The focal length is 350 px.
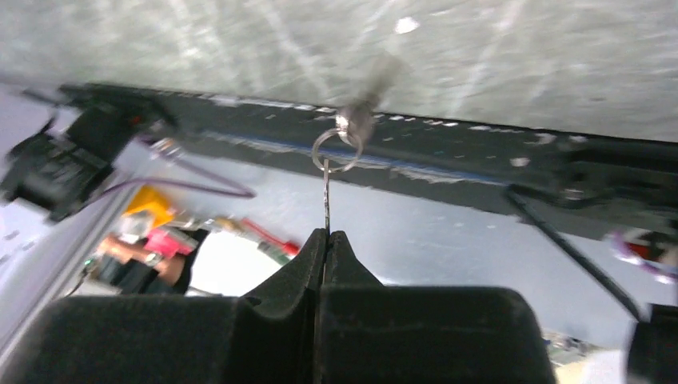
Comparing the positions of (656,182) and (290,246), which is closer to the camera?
(656,182)

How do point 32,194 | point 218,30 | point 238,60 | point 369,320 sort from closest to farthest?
point 369,320 → point 218,30 → point 238,60 → point 32,194

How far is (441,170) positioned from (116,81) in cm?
37.7

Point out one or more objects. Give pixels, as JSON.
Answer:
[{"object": "key", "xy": [326, 196]}]

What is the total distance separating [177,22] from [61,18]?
15.4 centimetres

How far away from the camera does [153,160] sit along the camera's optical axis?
1.964 feet

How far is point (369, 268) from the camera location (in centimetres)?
69.1

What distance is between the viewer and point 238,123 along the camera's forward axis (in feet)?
1.20

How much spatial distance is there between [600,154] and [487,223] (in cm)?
14.2

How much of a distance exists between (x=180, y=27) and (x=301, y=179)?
210 millimetres

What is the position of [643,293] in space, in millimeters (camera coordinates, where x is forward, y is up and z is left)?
(343, -103, -298)

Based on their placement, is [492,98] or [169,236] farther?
[169,236]

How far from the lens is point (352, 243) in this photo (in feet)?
1.93

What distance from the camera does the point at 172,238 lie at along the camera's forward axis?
1.38 meters

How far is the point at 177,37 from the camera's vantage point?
0.28m

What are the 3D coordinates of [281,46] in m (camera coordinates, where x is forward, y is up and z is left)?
(0.245, 0.101, 0.045)

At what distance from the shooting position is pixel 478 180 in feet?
0.94

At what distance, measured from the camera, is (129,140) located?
0.45m
